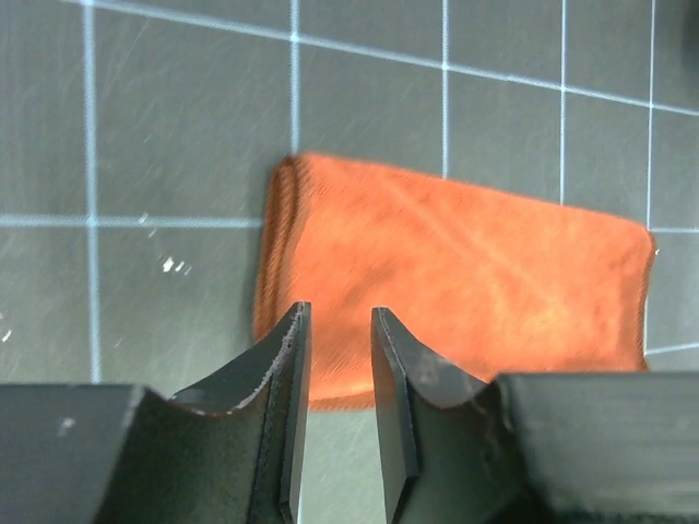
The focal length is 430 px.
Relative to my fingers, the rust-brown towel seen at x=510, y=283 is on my right.
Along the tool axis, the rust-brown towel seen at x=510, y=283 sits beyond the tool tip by 3.8 in.
